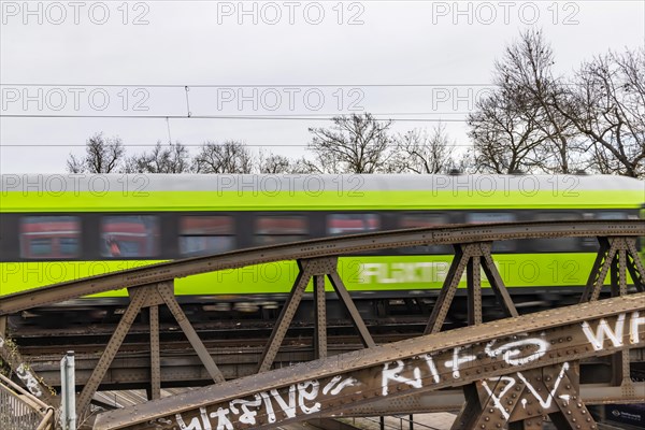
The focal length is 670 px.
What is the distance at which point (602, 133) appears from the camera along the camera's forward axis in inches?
1211

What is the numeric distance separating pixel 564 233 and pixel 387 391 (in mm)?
6460

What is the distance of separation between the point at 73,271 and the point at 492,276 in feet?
27.7

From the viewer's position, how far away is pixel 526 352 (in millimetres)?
4973

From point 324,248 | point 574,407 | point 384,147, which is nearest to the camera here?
point 574,407

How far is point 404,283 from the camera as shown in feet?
48.8

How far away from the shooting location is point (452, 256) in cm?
1504

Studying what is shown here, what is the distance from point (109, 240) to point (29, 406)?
29.1 ft

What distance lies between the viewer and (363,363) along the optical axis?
525 centimetres

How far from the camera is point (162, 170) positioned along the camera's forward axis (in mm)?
57656

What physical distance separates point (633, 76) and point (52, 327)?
27.6 meters

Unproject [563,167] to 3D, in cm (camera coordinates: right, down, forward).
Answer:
(1152, -228, 3203)

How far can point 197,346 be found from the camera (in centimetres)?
994

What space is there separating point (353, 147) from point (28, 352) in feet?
114

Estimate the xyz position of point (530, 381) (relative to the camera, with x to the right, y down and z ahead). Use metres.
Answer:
(1.56, 1.24, 5.02)

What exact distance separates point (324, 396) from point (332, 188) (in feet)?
31.4

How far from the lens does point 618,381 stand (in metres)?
11.3

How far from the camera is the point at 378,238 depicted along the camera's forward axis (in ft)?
33.4

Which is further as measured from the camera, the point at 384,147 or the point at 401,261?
the point at 384,147

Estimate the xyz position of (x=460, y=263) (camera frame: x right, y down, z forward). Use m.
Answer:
(2.15, 0.76, 10.45)

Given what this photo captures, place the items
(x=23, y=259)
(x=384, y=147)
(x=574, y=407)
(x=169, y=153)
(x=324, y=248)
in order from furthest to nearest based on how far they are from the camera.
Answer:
1. (x=169, y=153)
2. (x=384, y=147)
3. (x=23, y=259)
4. (x=324, y=248)
5. (x=574, y=407)

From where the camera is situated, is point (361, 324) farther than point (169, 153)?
No
